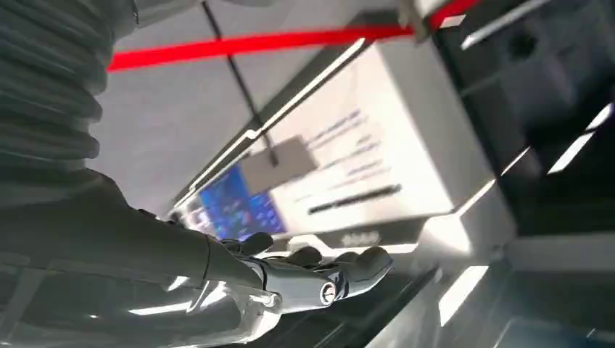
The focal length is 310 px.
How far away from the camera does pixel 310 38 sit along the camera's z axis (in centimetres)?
96.7

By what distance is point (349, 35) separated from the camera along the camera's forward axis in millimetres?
1058

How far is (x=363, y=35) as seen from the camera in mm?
1095
